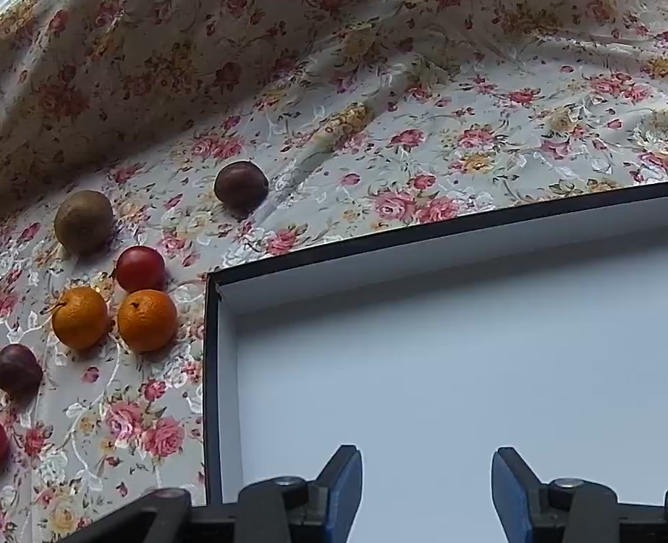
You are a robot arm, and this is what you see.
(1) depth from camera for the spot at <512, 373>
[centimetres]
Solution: 27.3 cm
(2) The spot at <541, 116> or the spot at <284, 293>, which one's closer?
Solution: the spot at <284, 293>
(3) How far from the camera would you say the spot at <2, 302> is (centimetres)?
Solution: 41.3 cm
